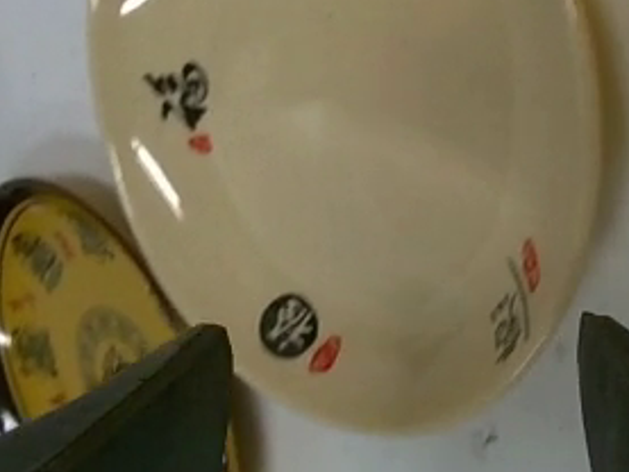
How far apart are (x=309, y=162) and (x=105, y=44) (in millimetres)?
72

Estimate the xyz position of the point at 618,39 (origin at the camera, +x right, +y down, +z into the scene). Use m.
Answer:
(0.054, -0.035, 0.155)

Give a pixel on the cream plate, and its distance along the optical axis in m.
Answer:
[339, 105], 0.206 m

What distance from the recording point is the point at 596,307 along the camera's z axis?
0.17 meters

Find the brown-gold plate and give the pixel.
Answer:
(69, 330)

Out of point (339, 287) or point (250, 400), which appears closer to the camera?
point (339, 287)

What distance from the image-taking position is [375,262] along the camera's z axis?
0.21m

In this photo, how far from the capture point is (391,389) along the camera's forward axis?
21.1 cm

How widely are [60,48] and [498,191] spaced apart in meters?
0.17

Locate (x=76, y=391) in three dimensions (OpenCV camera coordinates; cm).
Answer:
(-8.6, 5.7, 34.2)

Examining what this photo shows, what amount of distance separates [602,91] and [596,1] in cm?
1.6

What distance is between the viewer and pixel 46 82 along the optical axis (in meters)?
0.30

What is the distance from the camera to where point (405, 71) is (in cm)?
18.8

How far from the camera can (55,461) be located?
0.303ft

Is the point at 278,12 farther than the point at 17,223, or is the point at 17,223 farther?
the point at 17,223

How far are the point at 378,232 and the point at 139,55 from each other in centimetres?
8.6

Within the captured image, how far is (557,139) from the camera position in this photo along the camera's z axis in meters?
0.16

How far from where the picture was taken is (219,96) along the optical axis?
0.774 ft

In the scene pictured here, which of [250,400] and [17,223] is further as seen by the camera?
[17,223]
